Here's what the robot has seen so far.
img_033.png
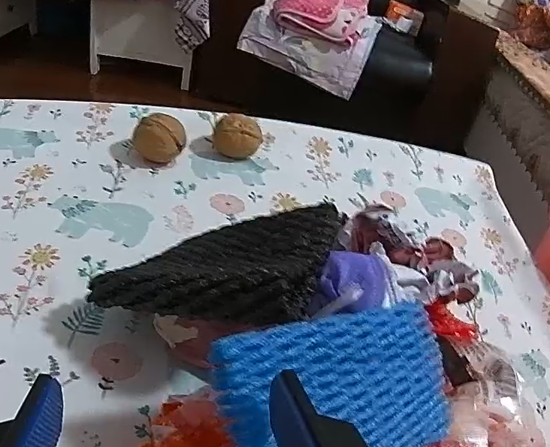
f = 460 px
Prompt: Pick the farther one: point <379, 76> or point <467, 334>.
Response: point <379, 76>

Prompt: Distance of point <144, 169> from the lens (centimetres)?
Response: 31.6

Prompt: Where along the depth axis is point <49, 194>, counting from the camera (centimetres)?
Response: 27.4

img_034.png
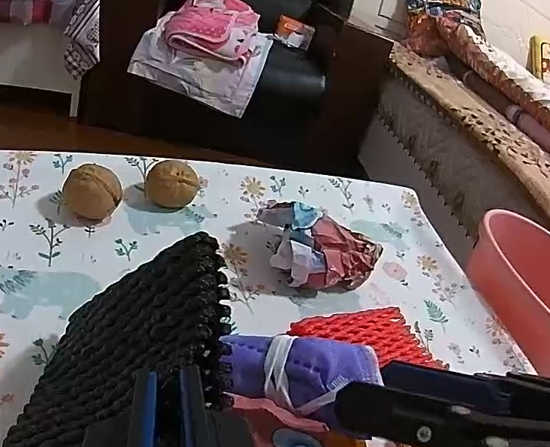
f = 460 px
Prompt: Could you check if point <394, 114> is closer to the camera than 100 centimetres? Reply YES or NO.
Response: NO

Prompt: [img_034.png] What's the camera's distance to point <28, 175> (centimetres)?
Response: 29.4

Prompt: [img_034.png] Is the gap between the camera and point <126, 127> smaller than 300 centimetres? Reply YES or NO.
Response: YES

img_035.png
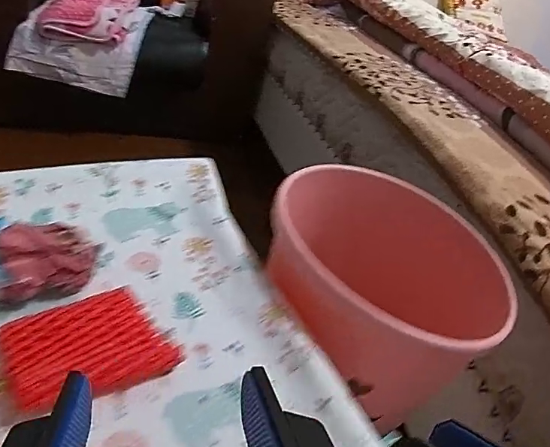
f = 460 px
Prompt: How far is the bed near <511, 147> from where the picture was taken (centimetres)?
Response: 80.3

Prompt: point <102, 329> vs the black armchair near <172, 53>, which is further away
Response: black armchair near <172, 53>

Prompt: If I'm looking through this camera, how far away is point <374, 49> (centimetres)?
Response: 118.1

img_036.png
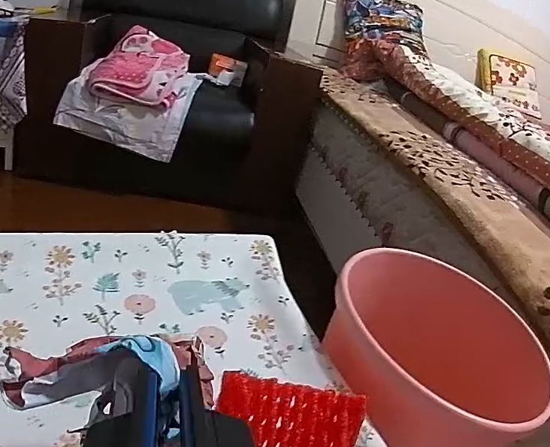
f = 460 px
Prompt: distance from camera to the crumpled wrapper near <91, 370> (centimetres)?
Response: 12.6

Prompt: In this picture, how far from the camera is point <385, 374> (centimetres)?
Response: 29.3

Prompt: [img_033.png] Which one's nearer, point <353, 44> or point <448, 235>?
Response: point <448, 235>

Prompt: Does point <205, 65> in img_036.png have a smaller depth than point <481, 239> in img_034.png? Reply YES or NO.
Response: NO

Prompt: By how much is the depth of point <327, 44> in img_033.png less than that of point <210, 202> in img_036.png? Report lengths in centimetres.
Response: 21.1

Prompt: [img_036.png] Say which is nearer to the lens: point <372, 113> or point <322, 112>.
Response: point <372, 113>

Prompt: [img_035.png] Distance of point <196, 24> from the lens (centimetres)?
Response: 144.1

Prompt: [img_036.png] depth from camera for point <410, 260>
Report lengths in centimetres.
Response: 45.5

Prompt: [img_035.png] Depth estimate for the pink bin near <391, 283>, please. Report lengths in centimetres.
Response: 48.6

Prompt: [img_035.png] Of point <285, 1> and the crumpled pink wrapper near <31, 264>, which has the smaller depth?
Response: crumpled pink wrapper near <31, 264>

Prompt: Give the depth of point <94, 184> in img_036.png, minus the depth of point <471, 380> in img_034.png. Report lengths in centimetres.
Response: 123.5

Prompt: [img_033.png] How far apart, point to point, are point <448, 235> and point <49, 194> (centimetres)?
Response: 29.3

